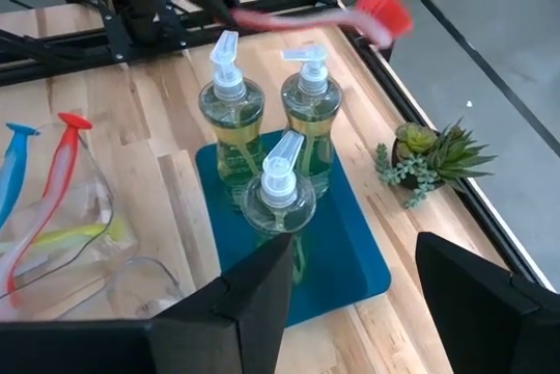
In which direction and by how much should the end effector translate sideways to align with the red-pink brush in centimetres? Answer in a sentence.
The side-to-side move that centers the gripper on the red-pink brush is 3.9cm right.
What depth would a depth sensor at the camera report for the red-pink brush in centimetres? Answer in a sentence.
The distance from the camera to the red-pink brush is 32.2cm.
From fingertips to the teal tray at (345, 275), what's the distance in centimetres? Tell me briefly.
Straight-line range from the fingertips to the teal tray: 35.4cm.
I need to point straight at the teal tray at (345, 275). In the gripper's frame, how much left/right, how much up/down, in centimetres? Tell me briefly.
Move the gripper 1.3cm right and 21.4cm down.
